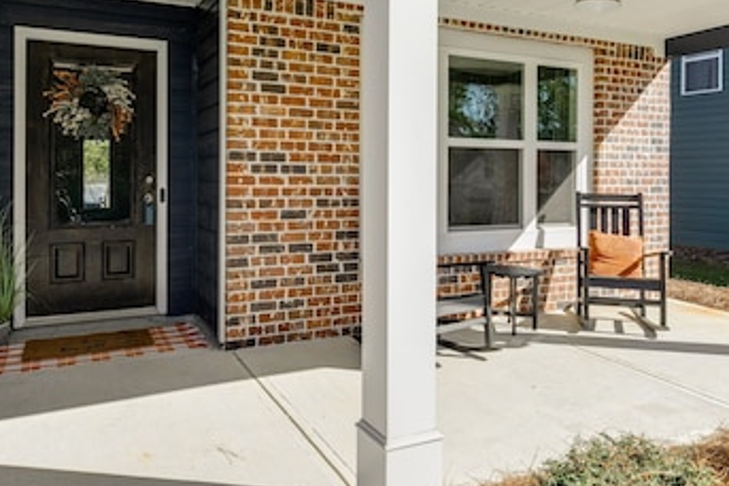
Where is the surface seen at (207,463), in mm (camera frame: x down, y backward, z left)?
(879, -2524, 639)

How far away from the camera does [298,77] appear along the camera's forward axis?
3994 mm

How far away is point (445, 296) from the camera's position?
477 centimetres

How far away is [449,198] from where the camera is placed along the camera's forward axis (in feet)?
15.7

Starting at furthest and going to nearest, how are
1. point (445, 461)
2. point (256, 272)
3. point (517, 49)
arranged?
point (517, 49), point (256, 272), point (445, 461)

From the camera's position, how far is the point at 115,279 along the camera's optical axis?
461 centimetres

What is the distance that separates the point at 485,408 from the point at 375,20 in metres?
2.02

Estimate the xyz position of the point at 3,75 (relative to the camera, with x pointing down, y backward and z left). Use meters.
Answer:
(-1.19, -4.04, 2.55)

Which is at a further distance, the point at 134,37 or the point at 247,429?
the point at 134,37

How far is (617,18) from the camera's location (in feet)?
16.1

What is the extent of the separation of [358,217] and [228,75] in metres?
1.37

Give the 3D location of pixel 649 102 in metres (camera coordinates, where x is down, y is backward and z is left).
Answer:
(-1.36, -5.57, -2.72)

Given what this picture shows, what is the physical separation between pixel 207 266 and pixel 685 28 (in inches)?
185

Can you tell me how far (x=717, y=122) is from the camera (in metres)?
9.37

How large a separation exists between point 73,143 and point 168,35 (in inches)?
43.3

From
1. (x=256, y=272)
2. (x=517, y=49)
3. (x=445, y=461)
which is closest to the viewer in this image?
(x=445, y=461)

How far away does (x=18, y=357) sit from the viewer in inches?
148

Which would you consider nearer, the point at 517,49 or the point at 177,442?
the point at 177,442

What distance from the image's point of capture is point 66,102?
4267 mm

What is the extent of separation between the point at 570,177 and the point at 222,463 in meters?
3.99

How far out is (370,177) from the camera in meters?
2.02

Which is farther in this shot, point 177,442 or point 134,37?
point 134,37

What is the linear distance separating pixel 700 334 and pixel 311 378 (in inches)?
116
